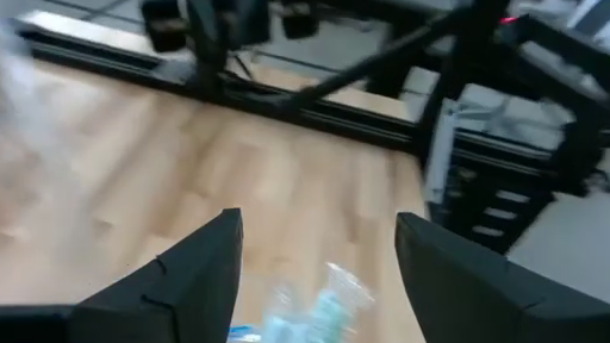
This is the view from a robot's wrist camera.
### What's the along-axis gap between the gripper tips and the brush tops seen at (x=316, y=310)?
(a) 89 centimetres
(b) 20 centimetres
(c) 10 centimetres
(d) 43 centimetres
(b) 20 centimetres

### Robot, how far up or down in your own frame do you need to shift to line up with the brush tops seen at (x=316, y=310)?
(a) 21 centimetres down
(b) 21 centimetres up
(a) 21 centimetres down

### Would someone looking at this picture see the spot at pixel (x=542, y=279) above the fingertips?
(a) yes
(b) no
(b) no

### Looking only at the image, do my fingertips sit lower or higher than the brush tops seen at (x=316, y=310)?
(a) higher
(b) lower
(a) higher

